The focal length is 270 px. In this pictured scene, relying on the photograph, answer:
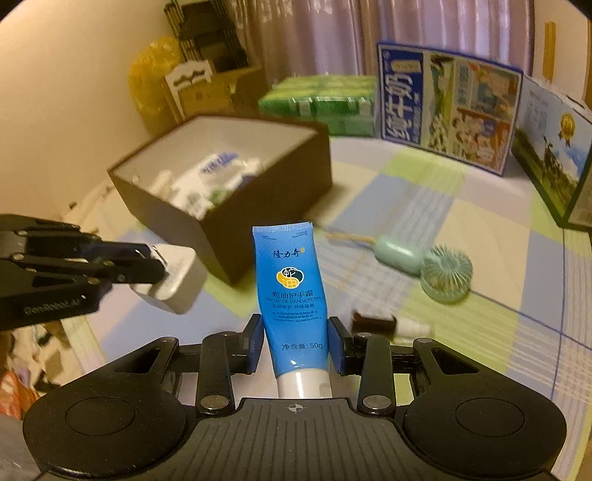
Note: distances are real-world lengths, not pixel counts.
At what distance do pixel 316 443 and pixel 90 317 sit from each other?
1.491ft

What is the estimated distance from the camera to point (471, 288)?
0.295 metres

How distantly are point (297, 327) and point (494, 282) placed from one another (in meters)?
0.299

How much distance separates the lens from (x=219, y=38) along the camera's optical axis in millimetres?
1469

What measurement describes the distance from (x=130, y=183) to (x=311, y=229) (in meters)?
0.324

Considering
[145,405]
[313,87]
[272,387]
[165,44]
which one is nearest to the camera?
[145,405]

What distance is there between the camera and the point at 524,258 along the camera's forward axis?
0.303 meters

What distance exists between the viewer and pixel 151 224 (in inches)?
16.79

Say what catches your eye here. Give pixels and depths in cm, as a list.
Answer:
- blue hand-cream tube [292, 292]: 15.4 cm
- dark spray bottle [389, 324]: 26.4 cm
- mint handheld fan [444, 273]: 28.0 cm
- open box [222, 162]: 52.1 cm

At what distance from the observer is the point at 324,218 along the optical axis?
0.415 metres

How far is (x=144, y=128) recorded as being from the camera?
4.805 feet

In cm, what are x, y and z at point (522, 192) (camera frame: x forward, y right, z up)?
(39.1, 43.9, 12.2)

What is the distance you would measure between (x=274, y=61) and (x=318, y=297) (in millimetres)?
1945

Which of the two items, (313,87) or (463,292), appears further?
(313,87)

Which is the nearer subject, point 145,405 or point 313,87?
point 145,405

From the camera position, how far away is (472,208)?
15.15 inches

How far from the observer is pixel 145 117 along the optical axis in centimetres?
140.7

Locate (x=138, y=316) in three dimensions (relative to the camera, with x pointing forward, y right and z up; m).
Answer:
(0.337, -0.220, -0.085)
